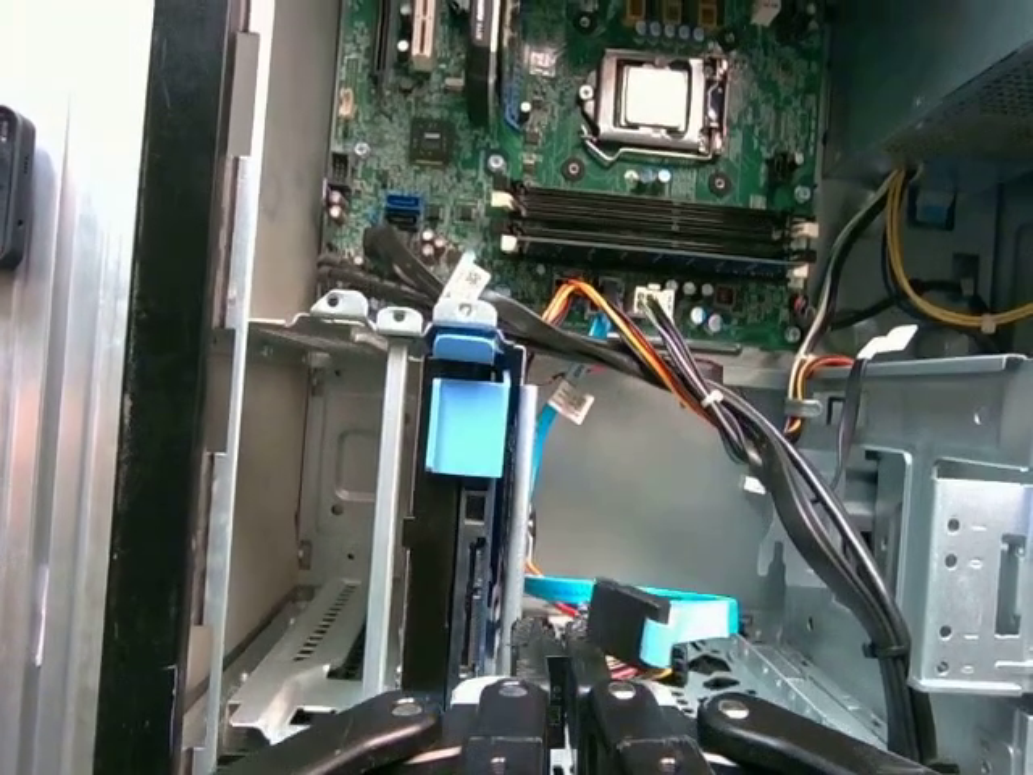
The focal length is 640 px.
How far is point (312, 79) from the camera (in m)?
0.279
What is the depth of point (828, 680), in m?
0.281
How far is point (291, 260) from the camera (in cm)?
26.6
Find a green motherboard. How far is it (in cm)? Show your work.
Location: (410, 141)
Endpoints: (331, 138), (813, 179)
Apparent size = √((813 - 331)² + (179 - 138)²) = 484 px
Actual size ≈ 24.4 cm
Distance = focal length · actual size / apparent size = 640 · 24.4 / 484 = 32.3 cm
